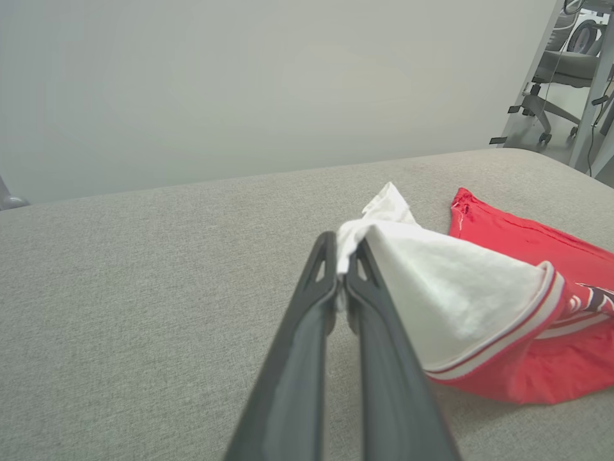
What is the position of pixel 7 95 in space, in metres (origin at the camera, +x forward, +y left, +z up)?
(0.503, 0.481, 0.217)

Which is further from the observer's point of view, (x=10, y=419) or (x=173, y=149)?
(x=173, y=149)

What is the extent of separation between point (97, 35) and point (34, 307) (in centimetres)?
44.0

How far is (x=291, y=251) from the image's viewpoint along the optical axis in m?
0.327

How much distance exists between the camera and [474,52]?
2.221 ft

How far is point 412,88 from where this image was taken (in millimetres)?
690

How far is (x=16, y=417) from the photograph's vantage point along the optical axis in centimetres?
20.3

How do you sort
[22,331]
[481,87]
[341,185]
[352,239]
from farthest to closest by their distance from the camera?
1. [481,87]
2. [341,185]
3. [22,331]
4. [352,239]

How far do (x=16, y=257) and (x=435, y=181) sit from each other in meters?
0.522

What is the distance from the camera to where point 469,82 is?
723mm

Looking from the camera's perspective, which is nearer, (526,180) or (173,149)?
(526,180)

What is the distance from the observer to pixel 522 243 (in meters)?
0.355

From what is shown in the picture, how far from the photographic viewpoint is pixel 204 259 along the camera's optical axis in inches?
12.38

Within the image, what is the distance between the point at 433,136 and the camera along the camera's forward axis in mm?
791

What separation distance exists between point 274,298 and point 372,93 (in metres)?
0.562

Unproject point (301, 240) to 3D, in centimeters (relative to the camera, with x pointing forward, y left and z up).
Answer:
(34.1, 0.5, -1.0)

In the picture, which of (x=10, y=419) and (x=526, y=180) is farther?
(x=526, y=180)

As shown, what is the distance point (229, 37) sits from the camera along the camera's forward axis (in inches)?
21.07

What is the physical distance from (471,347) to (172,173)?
65.6 centimetres

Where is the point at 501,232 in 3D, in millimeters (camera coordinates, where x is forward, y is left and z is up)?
(367, -240, -3)

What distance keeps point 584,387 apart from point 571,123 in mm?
2653

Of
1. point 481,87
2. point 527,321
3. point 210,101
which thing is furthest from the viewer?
point 481,87

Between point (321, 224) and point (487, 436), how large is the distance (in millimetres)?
243
